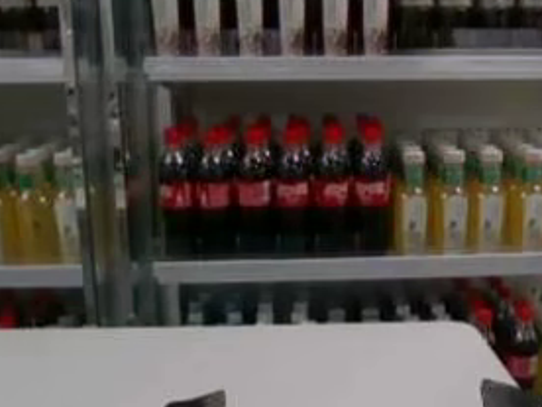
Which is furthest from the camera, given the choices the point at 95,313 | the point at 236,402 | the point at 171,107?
the point at 171,107

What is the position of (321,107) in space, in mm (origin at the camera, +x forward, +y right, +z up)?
(1478, 115, 213)

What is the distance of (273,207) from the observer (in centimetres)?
119.6

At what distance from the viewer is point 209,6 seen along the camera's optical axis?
3.851 ft

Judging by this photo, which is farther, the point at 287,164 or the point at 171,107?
the point at 171,107

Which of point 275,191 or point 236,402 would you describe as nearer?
point 236,402

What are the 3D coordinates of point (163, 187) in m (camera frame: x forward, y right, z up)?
(1.184, -0.186, 0.025)

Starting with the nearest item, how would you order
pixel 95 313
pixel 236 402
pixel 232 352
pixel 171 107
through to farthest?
pixel 236 402 < pixel 232 352 < pixel 95 313 < pixel 171 107

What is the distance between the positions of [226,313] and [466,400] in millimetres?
900

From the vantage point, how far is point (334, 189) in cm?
117.3

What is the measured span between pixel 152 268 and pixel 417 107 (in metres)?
0.700

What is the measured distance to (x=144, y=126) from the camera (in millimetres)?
1185

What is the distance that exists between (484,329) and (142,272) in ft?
2.086

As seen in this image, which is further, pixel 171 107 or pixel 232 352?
pixel 171 107

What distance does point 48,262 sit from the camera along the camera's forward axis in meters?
1.221

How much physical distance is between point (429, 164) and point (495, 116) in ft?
1.144

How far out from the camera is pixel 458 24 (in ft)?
3.816

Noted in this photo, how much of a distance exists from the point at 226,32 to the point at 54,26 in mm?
303

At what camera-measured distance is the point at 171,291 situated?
4.511ft

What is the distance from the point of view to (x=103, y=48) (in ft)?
3.480

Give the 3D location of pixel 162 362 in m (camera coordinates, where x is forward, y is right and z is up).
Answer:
(0.582, -0.096, -0.142)

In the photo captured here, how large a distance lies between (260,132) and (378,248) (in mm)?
303

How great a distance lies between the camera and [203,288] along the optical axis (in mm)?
1439
